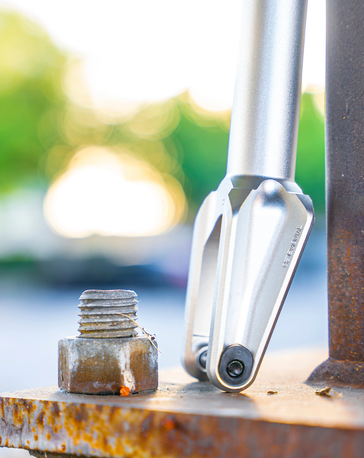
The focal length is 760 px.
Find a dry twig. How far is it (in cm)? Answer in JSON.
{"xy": [141, 329], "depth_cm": 31.4}
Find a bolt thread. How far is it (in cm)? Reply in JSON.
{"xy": [108, 313], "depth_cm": 30.6}
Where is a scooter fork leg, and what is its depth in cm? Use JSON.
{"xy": [207, 272], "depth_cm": 34.0}
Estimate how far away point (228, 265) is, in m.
0.296
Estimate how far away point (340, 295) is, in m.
0.326
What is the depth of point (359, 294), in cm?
31.8
